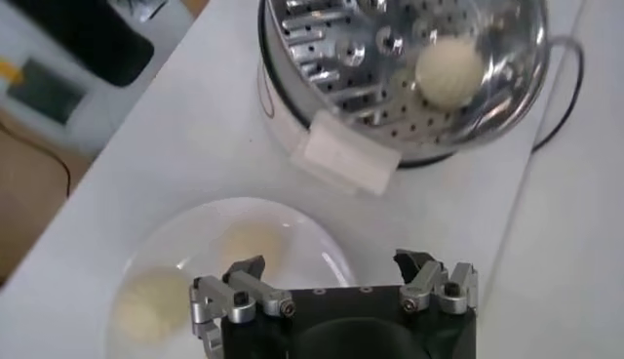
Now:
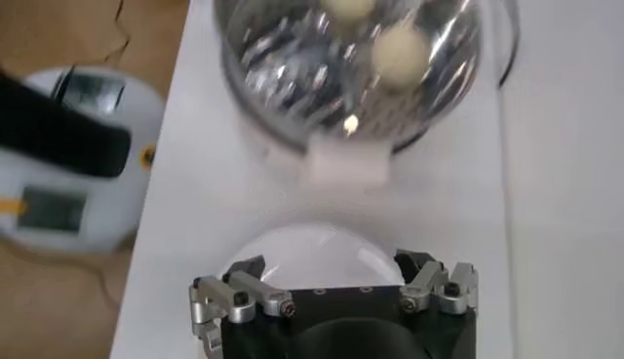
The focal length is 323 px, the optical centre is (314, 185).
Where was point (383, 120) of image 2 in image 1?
[403, 129]
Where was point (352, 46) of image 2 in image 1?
[399, 41]
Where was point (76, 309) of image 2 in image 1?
[35, 199]
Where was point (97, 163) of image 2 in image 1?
[110, 65]
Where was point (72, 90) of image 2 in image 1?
out of view
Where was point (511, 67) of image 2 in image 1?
[553, 135]
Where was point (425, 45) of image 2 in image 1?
[479, 68]
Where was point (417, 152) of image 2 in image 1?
[424, 180]
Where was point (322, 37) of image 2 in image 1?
[375, 18]
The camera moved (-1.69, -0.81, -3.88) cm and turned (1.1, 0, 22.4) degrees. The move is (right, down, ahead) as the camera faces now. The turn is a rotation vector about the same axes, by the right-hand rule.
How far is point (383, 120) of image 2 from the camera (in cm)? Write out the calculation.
Same point in image 1: (403, 129)
Lens distortion: small
With the camera's turn undone = (403, 129) rotated by (-1.1, 0, -22.4) degrees = (376, 106)
Disparity in y = 106 − 120 = -14 px
Pixels from centre = 106 − 185 = -79 px
Depth = (focal length × move down − pixels from centre × move ahead) / disparity = (323 × (-0.81) − (-79) × (-3.88)) / (-14) = (-261.63 − 306.52) / (-14) = -568.15 / (-14) = 40.6 cm
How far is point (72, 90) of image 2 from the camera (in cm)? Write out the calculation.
Same point in image 1: out of view, so can't triangulate
Estimated depth ≈ 99.8 cm
